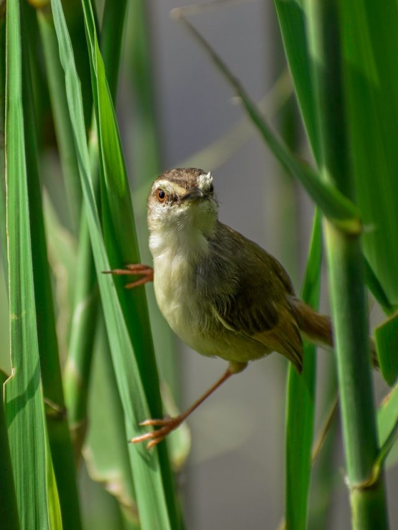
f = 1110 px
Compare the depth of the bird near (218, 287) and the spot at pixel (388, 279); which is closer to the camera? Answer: The spot at pixel (388, 279)
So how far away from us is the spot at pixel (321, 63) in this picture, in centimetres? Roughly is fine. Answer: 24 centimetres
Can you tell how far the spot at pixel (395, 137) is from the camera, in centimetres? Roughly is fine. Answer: 28 centimetres
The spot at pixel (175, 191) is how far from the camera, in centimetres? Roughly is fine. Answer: 35 centimetres
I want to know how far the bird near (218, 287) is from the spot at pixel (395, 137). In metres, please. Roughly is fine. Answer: 0.11 metres
